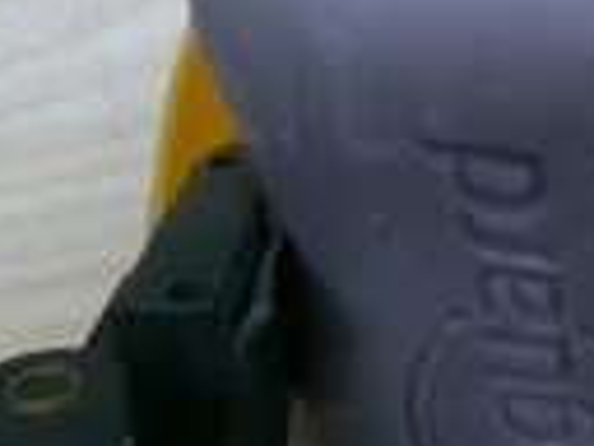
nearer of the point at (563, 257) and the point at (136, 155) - the point at (563, 257)
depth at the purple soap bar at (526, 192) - 7 cm
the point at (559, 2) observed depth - 6 cm
